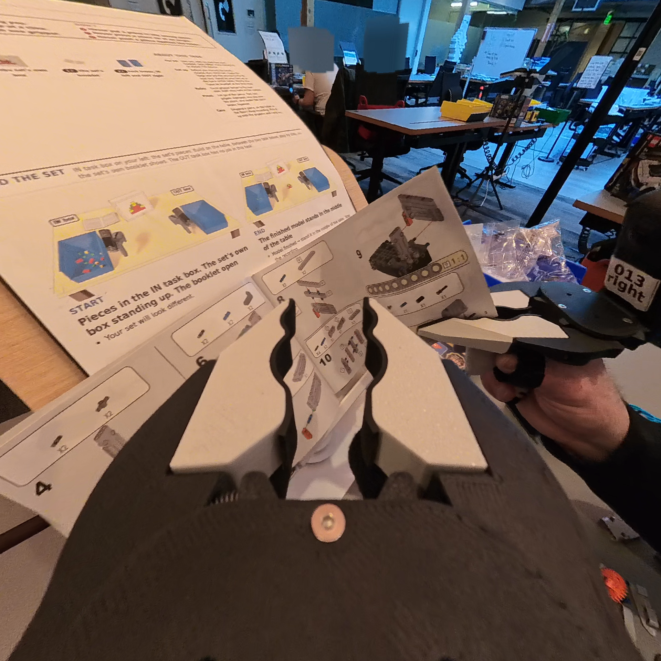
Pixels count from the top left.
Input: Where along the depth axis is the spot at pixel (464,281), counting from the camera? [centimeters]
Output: 19.6
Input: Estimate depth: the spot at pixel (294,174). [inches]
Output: 10.6
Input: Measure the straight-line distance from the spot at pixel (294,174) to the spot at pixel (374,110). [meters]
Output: 2.781
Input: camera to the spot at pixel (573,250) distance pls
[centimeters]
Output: 244.0
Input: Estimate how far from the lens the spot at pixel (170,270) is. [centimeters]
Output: 18.6
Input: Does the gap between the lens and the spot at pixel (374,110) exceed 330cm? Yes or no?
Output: no
